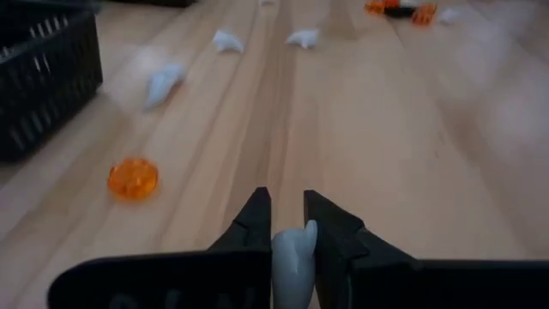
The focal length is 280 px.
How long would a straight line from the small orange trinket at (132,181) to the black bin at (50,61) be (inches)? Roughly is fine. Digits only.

3

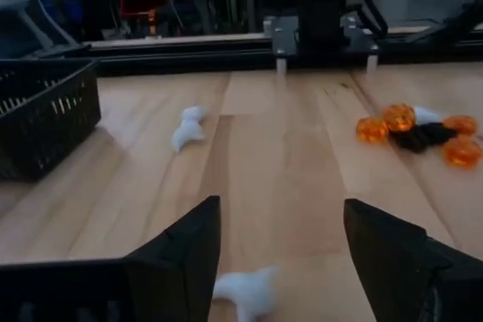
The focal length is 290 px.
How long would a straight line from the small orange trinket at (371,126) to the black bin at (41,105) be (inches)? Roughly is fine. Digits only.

9

